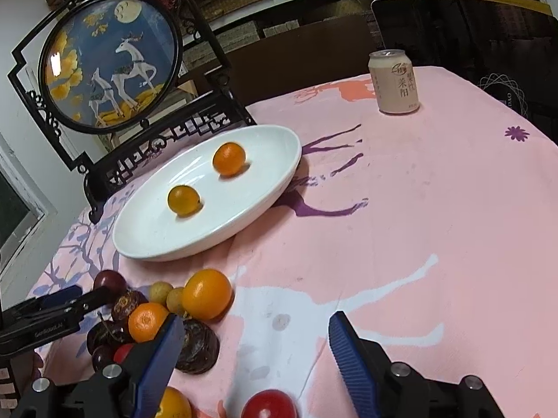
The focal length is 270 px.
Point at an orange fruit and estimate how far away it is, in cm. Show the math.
Pixel: (207, 294)
Edges: (189, 313), (224, 275)
Apparent span = √((224 − 189)² + (313 − 275)²) = 52 px
True span ≈ 3.8 cm
Distance from the camera = focal length × true span / apparent span = 270 × 3.8 / 52 = 19.7 cm
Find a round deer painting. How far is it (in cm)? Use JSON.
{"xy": [111, 55], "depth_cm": 36.0}
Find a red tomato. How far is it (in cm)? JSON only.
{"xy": [270, 417], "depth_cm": 11.4}
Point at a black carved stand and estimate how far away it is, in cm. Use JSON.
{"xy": [216, 108], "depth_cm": 48.4}
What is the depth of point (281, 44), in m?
0.88
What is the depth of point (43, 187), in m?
1.04
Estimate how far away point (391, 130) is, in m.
0.29
